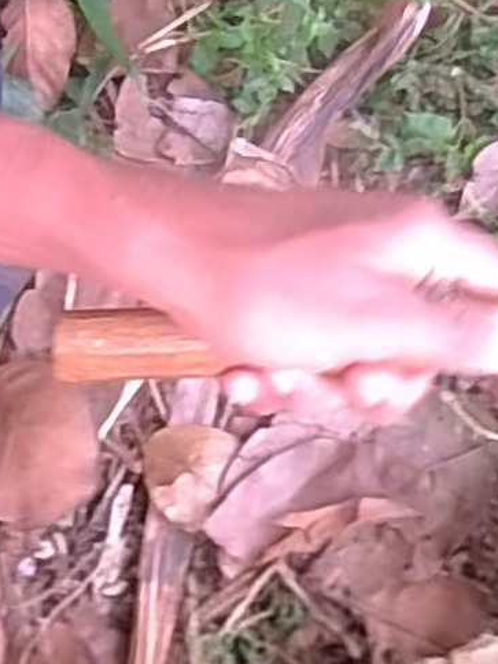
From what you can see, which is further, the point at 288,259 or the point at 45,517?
the point at 45,517

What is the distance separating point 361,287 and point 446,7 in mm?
351

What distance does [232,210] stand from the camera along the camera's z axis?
26.9 centimetres

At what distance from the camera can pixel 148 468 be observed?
0.477 meters

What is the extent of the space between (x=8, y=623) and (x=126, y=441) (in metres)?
0.096

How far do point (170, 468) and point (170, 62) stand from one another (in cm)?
24.1

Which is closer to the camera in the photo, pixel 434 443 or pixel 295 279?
pixel 295 279

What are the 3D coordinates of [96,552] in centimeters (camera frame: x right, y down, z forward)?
(-7.2, 10.2, 46.5)

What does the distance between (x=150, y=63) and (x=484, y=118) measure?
21.1cm

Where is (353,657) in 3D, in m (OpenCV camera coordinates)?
(0.050, 0.146, 0.446)

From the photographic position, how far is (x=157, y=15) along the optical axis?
555 mm

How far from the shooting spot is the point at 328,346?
10.35 inches

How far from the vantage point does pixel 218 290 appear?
26.2cm

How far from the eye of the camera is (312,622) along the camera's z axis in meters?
0.457

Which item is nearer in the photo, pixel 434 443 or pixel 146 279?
pixel 146 279

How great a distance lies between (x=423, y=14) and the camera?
51.6 centimetres

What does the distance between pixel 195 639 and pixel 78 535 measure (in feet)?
0.246

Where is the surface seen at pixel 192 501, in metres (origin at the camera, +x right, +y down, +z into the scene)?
(-0.026, 0.079, 0.465)

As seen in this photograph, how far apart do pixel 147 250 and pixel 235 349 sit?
0.039 meters

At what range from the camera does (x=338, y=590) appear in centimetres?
45.3

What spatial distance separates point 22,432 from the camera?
47.3 cm
